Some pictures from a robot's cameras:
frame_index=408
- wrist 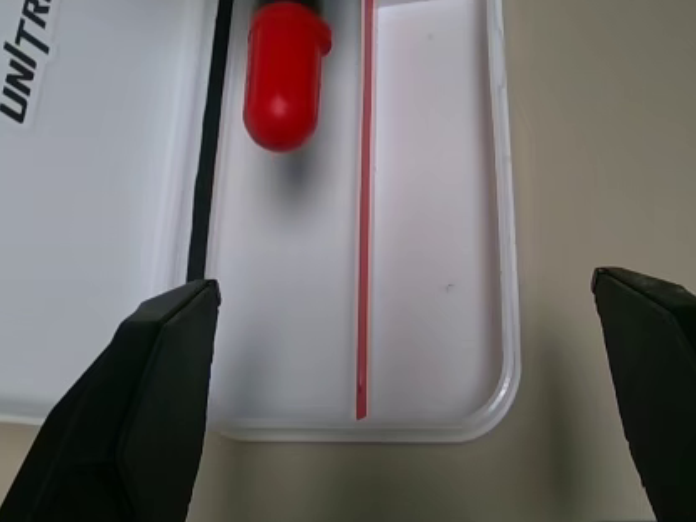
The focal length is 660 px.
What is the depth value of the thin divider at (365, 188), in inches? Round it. Roughly 7 in
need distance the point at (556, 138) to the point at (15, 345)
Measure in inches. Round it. Roughly 6 in
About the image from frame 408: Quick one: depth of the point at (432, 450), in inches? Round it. Roughly 6 in
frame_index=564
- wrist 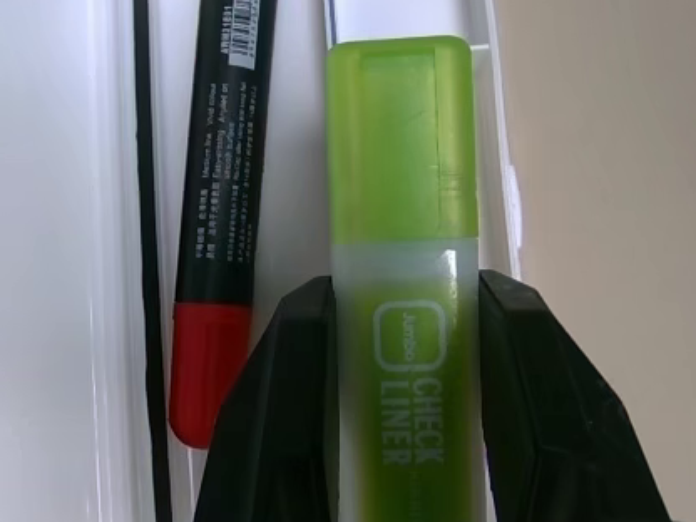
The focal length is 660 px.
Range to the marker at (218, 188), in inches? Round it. Roughly 6 in
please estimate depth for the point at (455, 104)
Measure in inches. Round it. Roughly 4 in
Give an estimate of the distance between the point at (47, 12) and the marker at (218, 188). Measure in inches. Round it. Roughly 2 in
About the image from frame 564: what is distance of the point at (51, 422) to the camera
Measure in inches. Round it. Roughly 5 in
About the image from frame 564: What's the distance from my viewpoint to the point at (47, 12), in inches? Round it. Roughly 6 in
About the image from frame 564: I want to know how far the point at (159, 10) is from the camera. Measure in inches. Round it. Roughly 7 in
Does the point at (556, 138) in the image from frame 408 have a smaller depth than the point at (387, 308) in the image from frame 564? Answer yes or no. No
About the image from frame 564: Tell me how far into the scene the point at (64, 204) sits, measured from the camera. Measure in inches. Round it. Roughly 6 in
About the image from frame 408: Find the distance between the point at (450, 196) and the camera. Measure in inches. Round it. Roughly 7 in
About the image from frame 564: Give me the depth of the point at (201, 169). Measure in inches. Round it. Roughly 6 in
